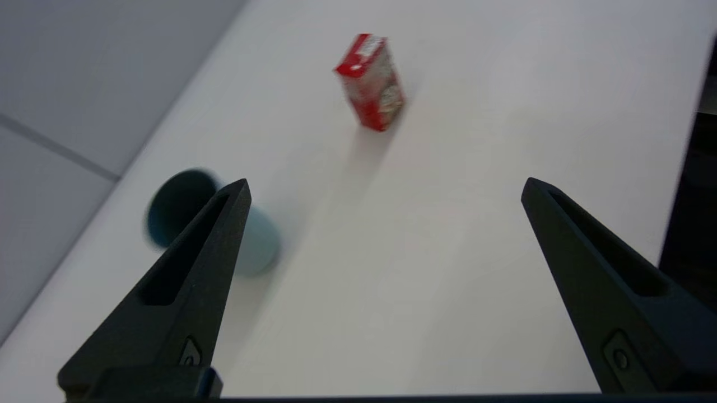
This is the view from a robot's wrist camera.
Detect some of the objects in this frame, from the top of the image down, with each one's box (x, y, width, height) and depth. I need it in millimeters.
- red small box: [334, 34, 70, 98], 314 mm
- light blue cup: [145, 168, 135, 109], 310 mm

